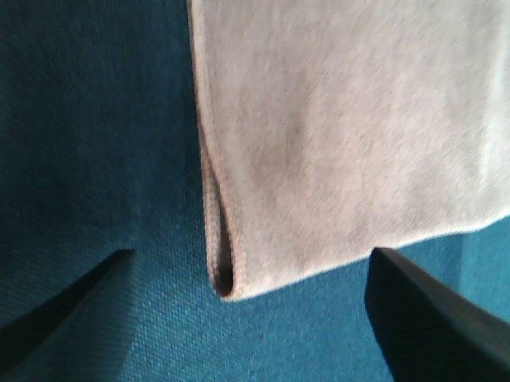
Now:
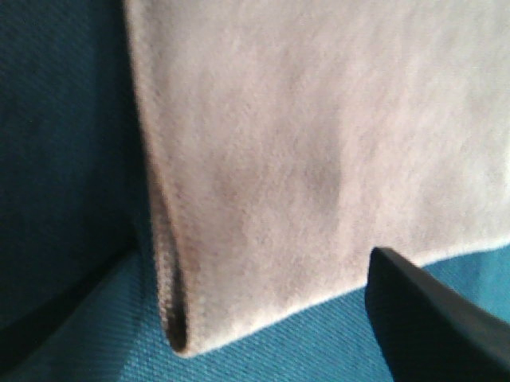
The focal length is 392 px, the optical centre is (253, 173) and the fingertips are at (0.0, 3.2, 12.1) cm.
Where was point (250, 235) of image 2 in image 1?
[276, 211]
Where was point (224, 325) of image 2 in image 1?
[259, 276]
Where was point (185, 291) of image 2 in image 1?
[233, 247]
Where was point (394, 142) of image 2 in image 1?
[386, 141]
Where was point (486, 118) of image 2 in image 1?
[462, 123]
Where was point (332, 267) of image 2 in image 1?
[339, 240]
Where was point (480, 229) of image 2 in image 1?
[459, 213]
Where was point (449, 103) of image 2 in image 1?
[430, 110]
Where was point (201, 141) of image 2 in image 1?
[241, 138]
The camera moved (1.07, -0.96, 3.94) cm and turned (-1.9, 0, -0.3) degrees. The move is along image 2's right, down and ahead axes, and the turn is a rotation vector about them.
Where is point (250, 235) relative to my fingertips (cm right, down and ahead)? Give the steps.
Same point in image 1: (276, 211)
Lens distortion: small
Corrected for the turn = (276, 211) rotated by (1.9, 0, 0.3) degrees = (276, 198)
Disparity in y = 198 - 235 = -37 px
Pixels from centre = 198 - 173 = 25 px
Depth = (focal length * move down - pixels from centre * move ahead) / disparity = (392 * (-0.96) - 25 * 3.94) / (-37) = (-376.32 - 98.5) / (-37) = -474.82 / (-37) = 12.8 cm
Right of the camera = (x - centre x) * depth / focal length = (250 - 253) * 12.8 / 392 = -0.1 cm
Down from the camera = (y - centre y) * depth / focal length = (235 - 173) * 12.8 / 392 = 2.0 cm
From the fingertips = (right, down, depth) - fingertips = (-0.1, 2.0, 12.8) - (0.0, 3.2, 12.1) = (-0.1, -1.2, 0.7) cm
Would closing now pinch that exact spot? maybe
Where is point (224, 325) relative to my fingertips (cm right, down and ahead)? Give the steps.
Same point in image 1: (259, 276)
Lens distortion: small
Corrected for the turn = (259, 276) rotated by (1.9, 0, 0.3) degrees = (258, 262)
Disparity in y = 262 - 325 = -63 px
Pixels from centre = 262 - 173 = 89 px
Depth = (focal length * move down - pixels from centre * move ahead) / disparity = (392 * (-0.96) - 89 * 3.94) / (-63) = (-376.32 - 350.66) / (-63) = -726.98 / (-63) = 11.5 cm
Right of the camera = (x - centre x) * depth / focal length = (224 - 253) * 11.5 / 392 = -0.9 cm
Down from the camera = (y - centre y) * depth / focal length = (325 - 173) * 11.5 / 392 = 4.5 cm
From the fingertips = (right, down, depth) - fingertips = (-0.9, 4.5, 11.5) - (0.0, 3.2, 12.1) = (-0.9, 1.3, -0.6) cm
Would closing now pinch that exact spot? yes
